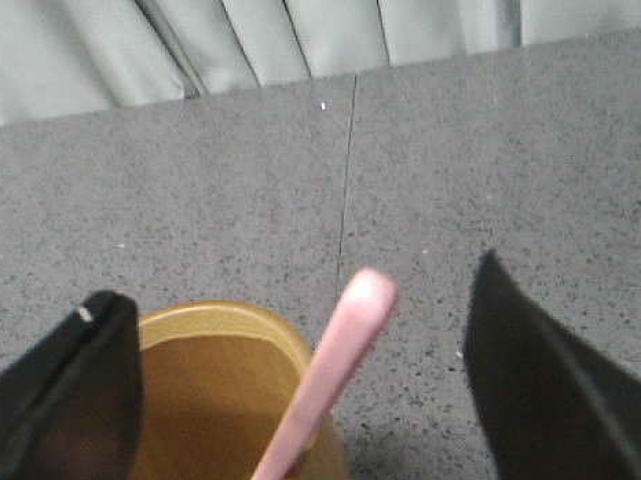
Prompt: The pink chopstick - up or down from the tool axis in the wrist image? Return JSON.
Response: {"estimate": "up"}

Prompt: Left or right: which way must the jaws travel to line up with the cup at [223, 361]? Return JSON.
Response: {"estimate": "left"}

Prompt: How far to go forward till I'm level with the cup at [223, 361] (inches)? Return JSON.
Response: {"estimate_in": 3.2}

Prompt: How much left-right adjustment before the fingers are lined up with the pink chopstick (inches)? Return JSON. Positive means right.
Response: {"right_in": 0.4}

